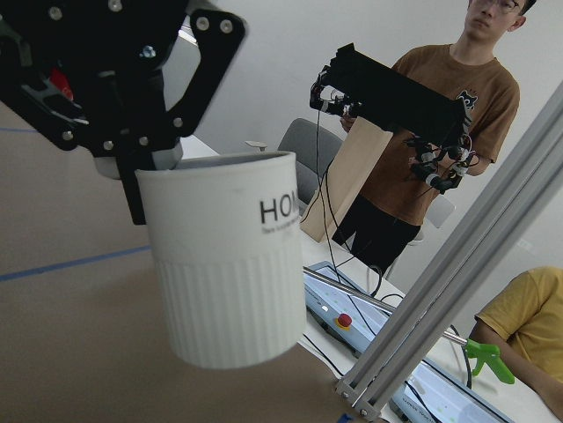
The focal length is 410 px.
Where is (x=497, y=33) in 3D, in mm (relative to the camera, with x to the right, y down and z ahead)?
(770, -631, 1454)

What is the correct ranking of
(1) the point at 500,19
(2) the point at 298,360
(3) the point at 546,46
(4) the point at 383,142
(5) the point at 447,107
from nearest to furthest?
(2) the point at 298,360
(5) the point at 447,107
(4) the point at 383,142
(1) the point at 500,19
(3) the point at 546,46

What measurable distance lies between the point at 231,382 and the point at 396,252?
1.232 meters

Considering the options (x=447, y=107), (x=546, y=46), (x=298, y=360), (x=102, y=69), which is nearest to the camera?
(x=102, y=69)

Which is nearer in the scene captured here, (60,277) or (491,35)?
(60,277)

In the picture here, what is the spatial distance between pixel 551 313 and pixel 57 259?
130.3cm

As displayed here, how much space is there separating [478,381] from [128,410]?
2.934 ft

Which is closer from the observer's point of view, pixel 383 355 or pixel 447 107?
pixel 383 355

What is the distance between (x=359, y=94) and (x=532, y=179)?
0.799 metres

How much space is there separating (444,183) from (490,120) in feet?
1.425

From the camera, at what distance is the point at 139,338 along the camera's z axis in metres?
0.509

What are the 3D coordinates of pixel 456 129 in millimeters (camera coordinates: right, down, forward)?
(455, -212, 1066)

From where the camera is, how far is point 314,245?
4.117 feet

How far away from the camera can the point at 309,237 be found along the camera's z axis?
1291 millimetres

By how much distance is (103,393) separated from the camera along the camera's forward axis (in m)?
0.426

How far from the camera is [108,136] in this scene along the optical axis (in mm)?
247

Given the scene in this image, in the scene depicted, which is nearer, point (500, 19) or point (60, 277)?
point (60, 277)

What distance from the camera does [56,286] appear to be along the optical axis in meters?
0.521

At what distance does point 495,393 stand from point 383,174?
81.0 centimetres

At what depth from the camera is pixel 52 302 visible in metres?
0.496

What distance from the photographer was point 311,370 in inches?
23.69

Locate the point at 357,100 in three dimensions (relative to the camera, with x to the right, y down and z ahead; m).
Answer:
(0.217, -0.318, 1.175)

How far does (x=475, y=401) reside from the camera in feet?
2.835
